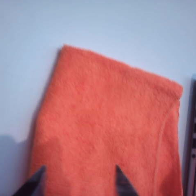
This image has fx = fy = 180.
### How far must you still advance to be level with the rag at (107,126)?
8.0cm

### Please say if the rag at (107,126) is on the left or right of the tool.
right

